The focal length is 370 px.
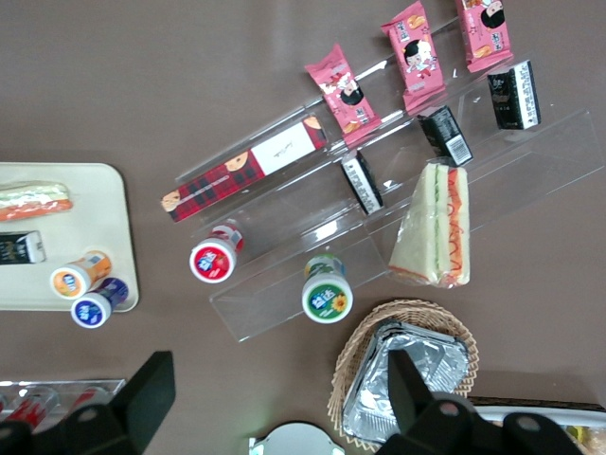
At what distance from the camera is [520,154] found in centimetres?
48.8

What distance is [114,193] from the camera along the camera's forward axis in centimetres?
60.1

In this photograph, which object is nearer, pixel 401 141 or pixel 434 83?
pixel 434 83

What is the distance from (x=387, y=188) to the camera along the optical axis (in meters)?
0.579

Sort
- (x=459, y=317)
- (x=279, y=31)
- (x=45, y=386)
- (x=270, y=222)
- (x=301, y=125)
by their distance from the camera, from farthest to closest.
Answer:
(x=45, y=386) → (x=459, y=317) → (x=270, y=222) → (x=279, y=31) → (x=301, y=125)

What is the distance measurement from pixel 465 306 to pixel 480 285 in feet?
0.153

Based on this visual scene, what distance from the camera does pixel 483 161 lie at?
53.5 centimetres

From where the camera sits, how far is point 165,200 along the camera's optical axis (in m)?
0.492

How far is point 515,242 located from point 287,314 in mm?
413

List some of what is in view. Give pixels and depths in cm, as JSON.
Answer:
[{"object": "tray", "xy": [90, 237], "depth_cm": 62.5}, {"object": "sandwich", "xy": [33, 201], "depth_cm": 56.6}]

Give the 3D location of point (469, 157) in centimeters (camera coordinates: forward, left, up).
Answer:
(44.2, -19.7, 8.5)

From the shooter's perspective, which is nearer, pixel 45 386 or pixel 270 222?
pixel 270 222

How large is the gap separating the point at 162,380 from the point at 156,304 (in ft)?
1.918

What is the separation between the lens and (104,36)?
1.762 ft

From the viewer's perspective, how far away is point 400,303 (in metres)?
0.623

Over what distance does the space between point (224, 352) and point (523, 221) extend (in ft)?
1.903

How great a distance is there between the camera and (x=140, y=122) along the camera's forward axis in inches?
22.51

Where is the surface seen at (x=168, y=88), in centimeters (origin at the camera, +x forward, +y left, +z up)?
(55.7, 21.4, 21.4)
